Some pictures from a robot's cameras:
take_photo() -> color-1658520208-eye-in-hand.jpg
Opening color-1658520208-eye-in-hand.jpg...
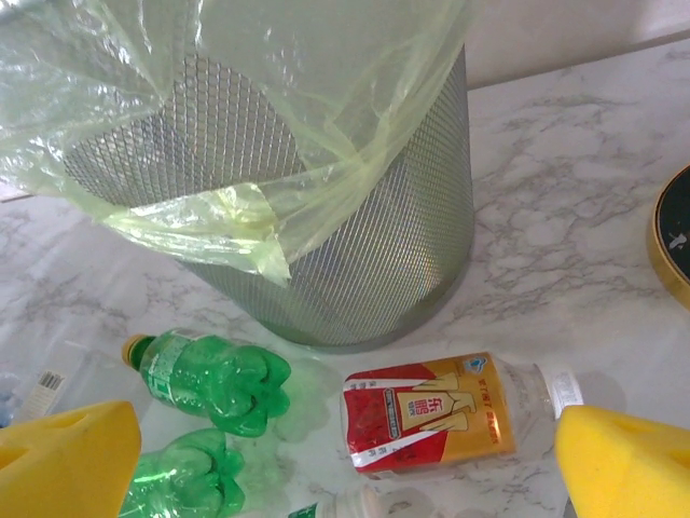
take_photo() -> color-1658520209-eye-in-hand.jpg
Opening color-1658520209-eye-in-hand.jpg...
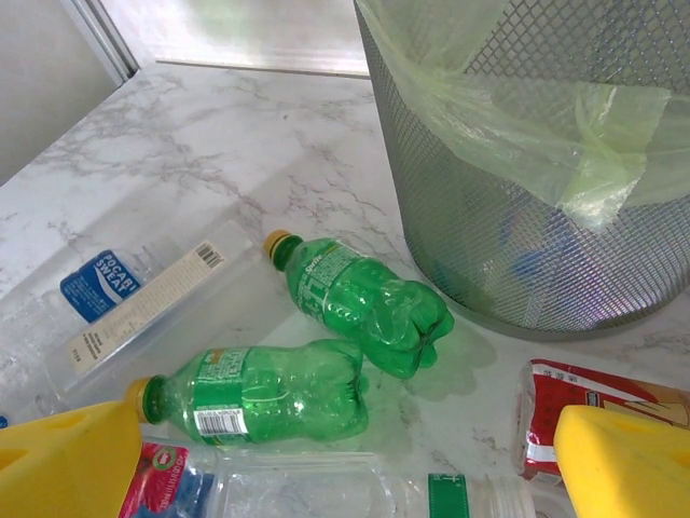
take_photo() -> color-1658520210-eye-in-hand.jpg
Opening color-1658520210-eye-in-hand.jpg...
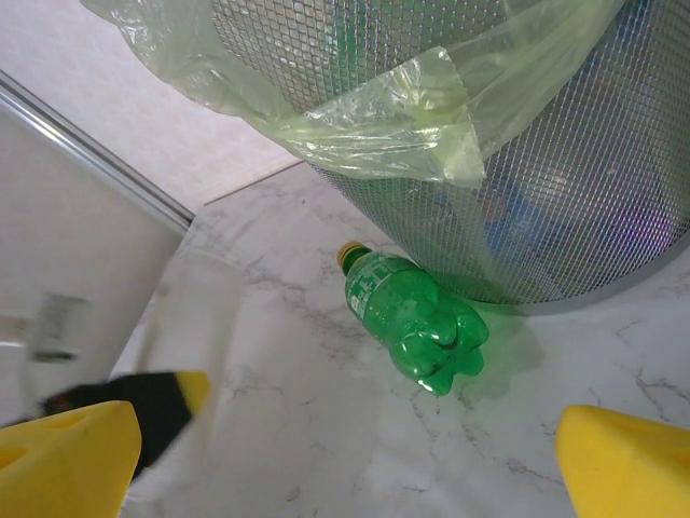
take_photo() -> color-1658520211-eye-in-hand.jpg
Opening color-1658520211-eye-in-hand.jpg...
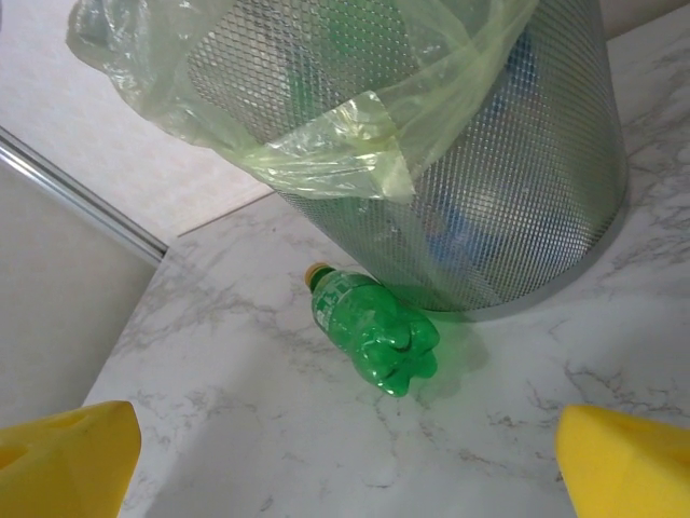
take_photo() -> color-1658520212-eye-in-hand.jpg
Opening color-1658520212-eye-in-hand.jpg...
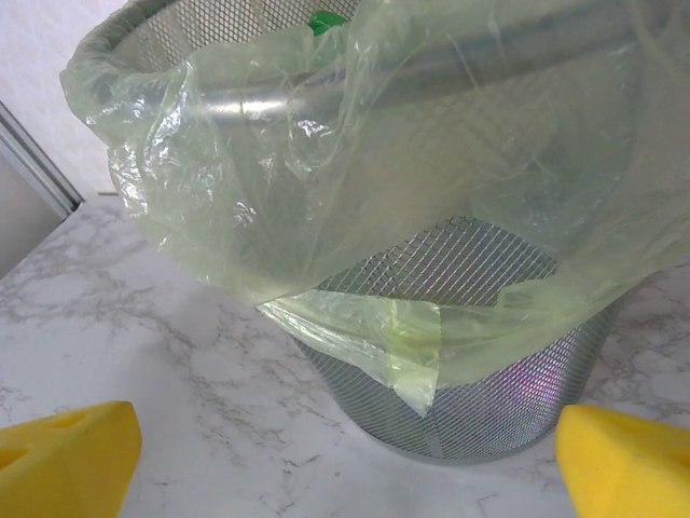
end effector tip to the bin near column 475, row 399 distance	5.4 inches.
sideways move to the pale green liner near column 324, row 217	Left by 0.2 inches.
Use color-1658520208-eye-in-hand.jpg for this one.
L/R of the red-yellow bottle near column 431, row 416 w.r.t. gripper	Right.
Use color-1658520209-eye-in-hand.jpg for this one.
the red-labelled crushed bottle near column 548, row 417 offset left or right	Right by 3.9 inches.
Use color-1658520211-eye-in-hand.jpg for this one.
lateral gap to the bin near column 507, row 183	Right by 3.2 inches.
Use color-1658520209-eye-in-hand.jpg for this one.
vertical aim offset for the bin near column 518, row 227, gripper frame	Up by 0.1 inches.
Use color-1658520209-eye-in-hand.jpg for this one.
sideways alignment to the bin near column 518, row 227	Right by 3.2 inches.
